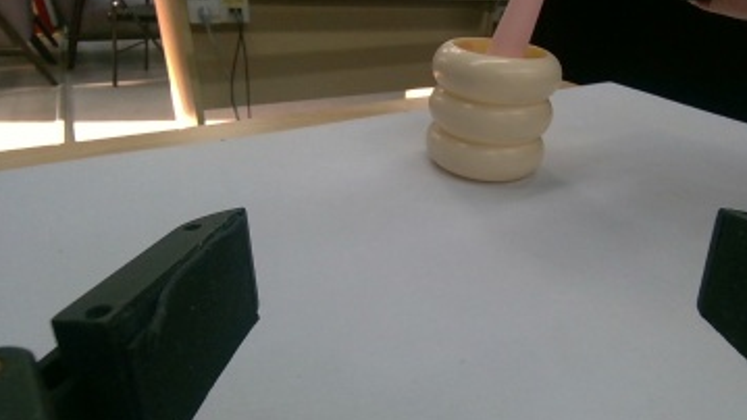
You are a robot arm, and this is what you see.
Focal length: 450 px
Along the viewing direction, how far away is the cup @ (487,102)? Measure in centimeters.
34.1 cm

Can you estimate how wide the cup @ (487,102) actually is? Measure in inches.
3.9 in

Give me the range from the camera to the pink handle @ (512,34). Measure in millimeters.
346 mm

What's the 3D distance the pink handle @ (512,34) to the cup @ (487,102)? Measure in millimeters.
58 mm

